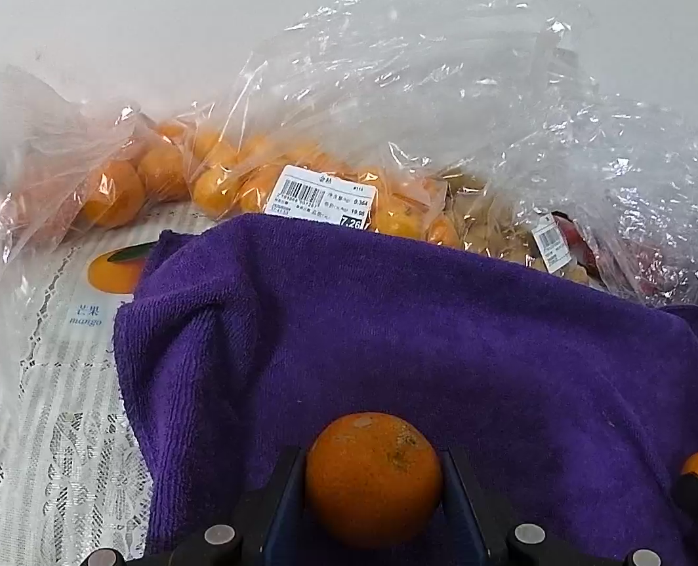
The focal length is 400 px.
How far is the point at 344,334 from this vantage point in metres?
0.184

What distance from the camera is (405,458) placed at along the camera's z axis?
9.9 centimetres

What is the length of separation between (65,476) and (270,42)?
0.867 ft

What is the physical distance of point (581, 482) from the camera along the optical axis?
0.149 meters

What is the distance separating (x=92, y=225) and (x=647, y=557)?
27.1 cm

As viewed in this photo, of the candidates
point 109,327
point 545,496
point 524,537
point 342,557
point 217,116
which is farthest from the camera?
point 217,116

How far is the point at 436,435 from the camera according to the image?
0.154m

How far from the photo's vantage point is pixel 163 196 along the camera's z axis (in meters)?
0.234

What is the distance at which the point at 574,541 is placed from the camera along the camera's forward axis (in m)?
0.125

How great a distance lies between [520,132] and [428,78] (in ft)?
0.260

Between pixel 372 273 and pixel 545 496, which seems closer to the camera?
pixel 545 496

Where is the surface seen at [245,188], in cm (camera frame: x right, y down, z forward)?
(-6.1, -5.7, 23.0)

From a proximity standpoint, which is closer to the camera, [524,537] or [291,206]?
[524,537]

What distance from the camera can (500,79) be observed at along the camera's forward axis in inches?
10.40

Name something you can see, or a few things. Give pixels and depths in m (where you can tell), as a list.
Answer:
- dull-skinned orange fruit [374, 481]: 0.094 m
- barcode label [323, 199]: 0.228 m
- purple towel [446, 359]: 0.188 m
- lace tablecloth [52, 458]

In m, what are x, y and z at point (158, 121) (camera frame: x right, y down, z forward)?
(-0.137, -0.122, 0.254)

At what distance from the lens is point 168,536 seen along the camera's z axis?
0.079m

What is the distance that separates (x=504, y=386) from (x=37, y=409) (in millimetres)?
214
